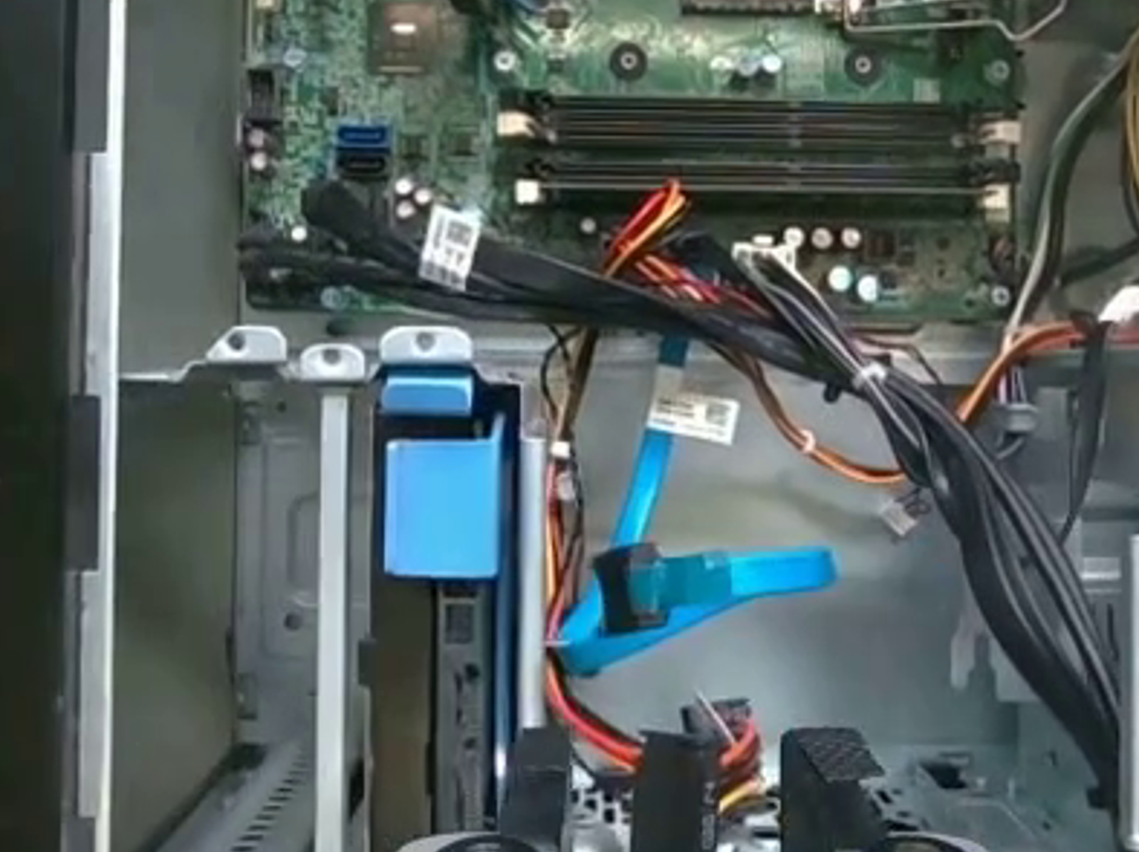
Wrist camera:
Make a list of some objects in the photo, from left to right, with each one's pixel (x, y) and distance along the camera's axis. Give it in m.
1. blue plastic latch: [443, 512]; 0.220 m
2. blue plastic latch: [446, 394]; 0.218 m
3. black cable bundle: [1024, 584]; 0.262 m

